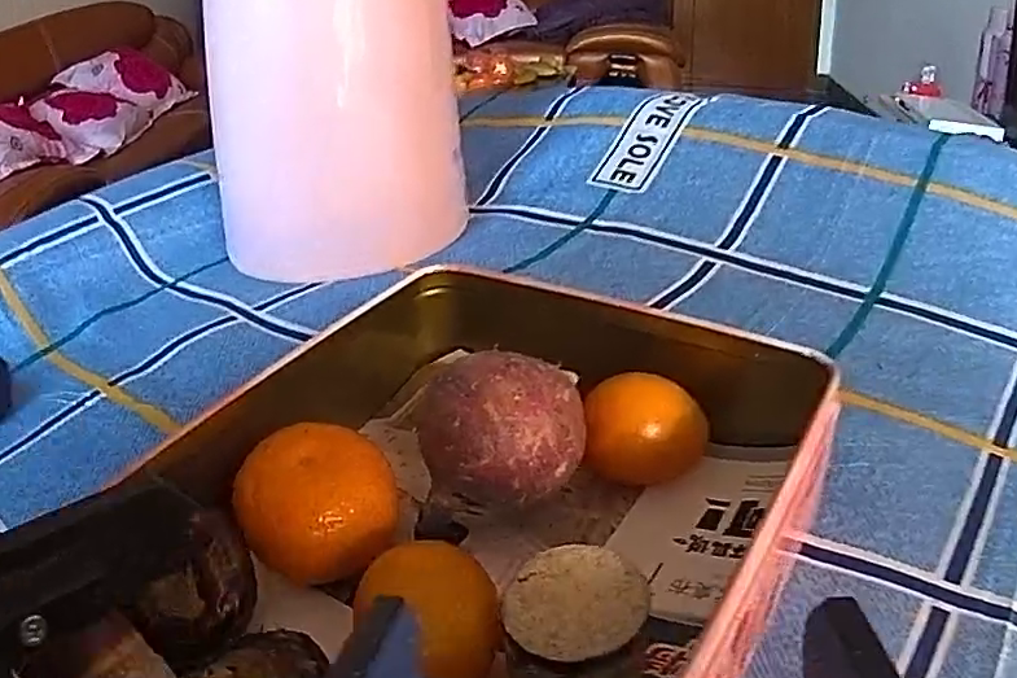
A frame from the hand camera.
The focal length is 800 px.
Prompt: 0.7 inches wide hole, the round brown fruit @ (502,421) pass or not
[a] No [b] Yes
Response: [a] No

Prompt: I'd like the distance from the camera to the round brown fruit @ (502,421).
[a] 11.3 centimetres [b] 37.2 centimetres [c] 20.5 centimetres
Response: [c] 20.5 centimetres

